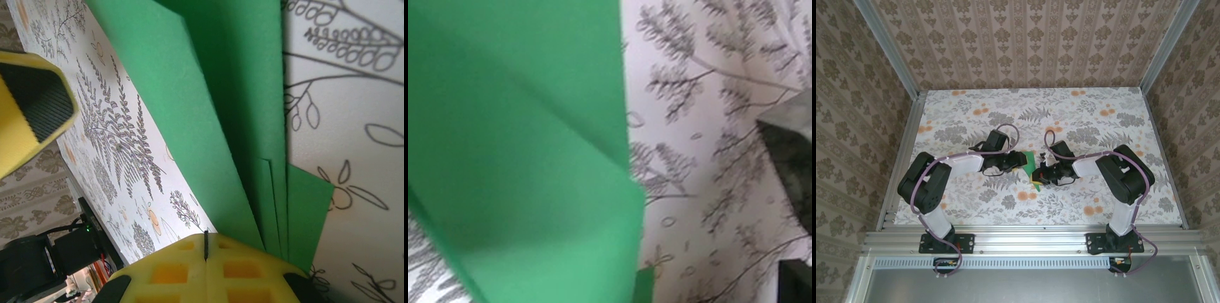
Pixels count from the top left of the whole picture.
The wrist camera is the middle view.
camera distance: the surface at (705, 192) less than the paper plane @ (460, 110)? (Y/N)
N

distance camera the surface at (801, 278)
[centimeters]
17.9 cm

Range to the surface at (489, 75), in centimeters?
11.0 cm

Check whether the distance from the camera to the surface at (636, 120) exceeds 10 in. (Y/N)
N

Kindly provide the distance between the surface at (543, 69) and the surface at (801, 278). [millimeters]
113 mm

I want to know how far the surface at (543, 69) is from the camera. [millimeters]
121 mm

